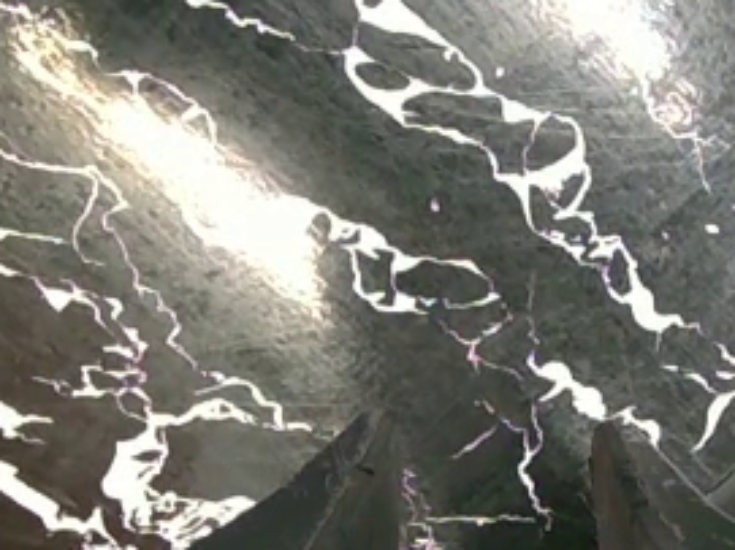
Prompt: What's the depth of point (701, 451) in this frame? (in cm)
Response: ~33.8 cm

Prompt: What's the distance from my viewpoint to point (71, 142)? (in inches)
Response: ~10.4 in

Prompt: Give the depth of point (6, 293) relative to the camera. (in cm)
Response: ~27.5 cm

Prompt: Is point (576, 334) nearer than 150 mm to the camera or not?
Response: No

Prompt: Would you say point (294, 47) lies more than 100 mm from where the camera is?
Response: Yes

